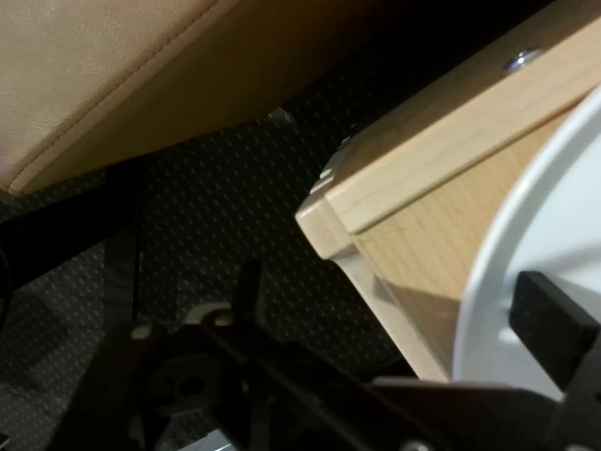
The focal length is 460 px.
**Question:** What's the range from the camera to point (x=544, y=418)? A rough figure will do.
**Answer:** 9 cm

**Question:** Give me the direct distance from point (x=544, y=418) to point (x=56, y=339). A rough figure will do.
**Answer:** 136 cm

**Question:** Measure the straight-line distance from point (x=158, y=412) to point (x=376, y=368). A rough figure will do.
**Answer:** 99 cm

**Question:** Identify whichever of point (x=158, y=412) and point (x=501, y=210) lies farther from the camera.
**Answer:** point (x=501, y=210)

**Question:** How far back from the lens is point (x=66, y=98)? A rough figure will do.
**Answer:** 22 cm

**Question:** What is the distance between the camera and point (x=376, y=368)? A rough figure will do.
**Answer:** 104 cm

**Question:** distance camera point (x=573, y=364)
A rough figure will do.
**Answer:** 13 cm

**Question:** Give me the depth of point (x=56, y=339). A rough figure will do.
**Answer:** 123 cm

